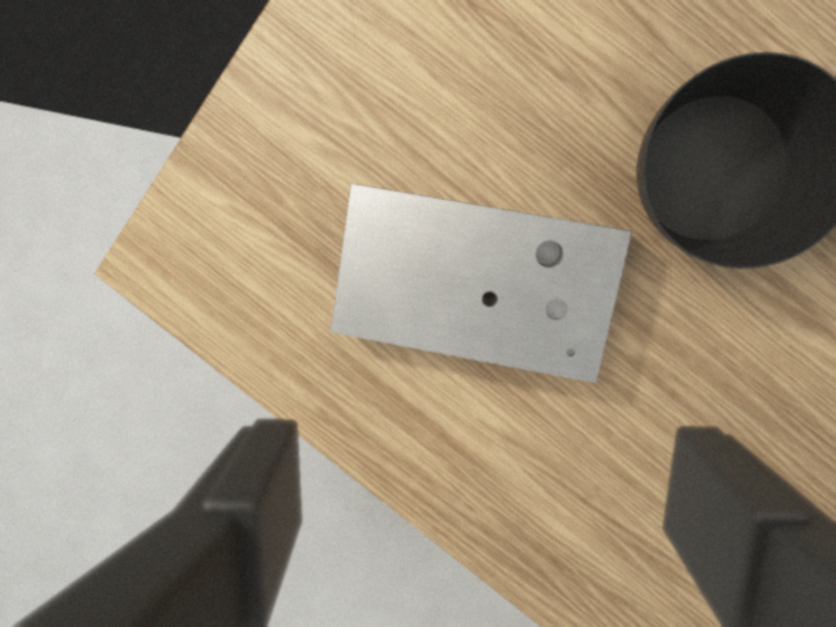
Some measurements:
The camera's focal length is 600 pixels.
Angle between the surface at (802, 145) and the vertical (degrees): 15°
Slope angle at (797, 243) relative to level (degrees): 84°
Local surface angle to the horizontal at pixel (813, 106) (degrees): 79°
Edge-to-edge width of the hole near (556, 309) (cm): 1.4 centimeters
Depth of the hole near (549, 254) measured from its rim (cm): 2.2 centimeters
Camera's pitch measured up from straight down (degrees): 13°
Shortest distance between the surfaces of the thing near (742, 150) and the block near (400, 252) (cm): 1.2 centimeters
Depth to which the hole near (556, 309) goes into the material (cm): 0.8 centimeters
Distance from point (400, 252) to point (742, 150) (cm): 23.6 centimeters
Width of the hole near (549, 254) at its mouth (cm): 1.8 centimeters
